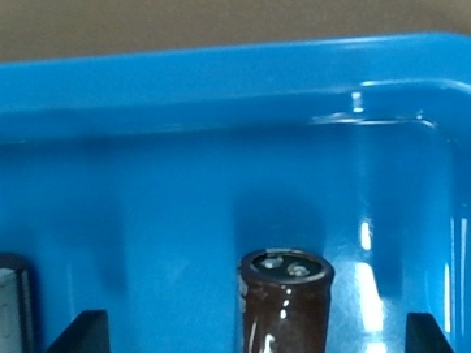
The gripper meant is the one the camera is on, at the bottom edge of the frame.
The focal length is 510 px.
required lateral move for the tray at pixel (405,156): Right
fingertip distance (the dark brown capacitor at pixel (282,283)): 3.6 cm
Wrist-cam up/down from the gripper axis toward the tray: Up
